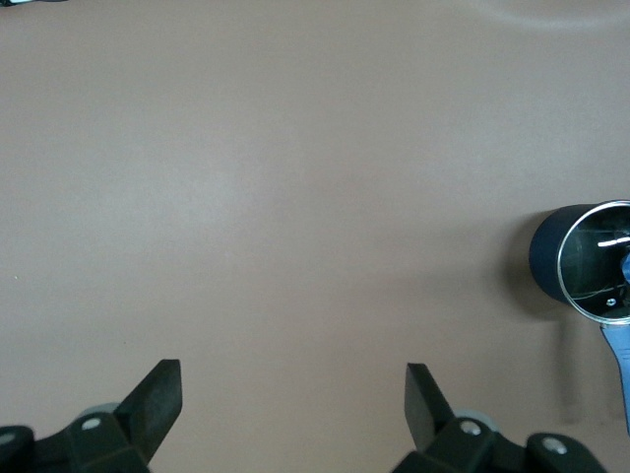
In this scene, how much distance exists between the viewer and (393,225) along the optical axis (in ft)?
2.000

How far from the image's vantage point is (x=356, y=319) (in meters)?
0.621

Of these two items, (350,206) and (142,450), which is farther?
(350,206)

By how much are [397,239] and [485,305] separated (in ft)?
0.594

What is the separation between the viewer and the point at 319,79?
0.596 metres

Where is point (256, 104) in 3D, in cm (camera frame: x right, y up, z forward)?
(-9.7, 21.4, 60.0)

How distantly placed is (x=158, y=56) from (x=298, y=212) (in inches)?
13.01

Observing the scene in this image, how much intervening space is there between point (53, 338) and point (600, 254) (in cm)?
88.8

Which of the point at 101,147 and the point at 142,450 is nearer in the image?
the point at 142,450

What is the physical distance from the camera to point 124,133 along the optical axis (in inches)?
23.89

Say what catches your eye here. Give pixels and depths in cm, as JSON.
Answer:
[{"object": "pot", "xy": [580, 260], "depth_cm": 58.4}]

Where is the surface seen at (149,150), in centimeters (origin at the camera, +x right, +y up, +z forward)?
(-27.1, 14.5, 60.8)

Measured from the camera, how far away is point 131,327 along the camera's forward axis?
62.9 centimetres

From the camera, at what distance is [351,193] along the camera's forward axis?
1.991ft

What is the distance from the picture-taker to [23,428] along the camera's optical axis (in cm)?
11.1

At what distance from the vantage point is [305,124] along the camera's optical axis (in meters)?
0.601

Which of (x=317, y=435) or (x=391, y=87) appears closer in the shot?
(x=391, y=87)

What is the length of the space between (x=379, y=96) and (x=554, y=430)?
61.8 cm
